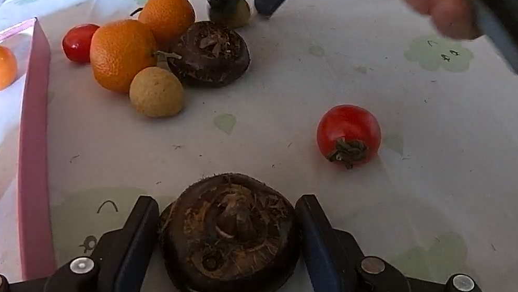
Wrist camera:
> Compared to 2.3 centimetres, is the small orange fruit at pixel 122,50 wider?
Yes.
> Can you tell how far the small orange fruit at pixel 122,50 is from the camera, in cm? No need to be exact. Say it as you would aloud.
Sixteen centimetres.
